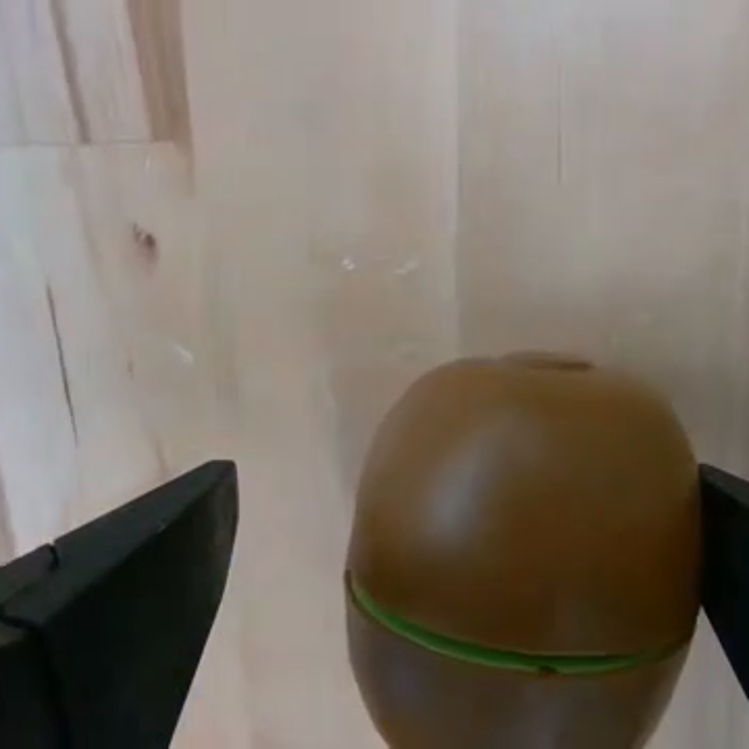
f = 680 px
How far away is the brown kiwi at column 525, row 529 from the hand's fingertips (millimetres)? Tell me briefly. Around 24mm to the brown kiwi at column 525, row 529.
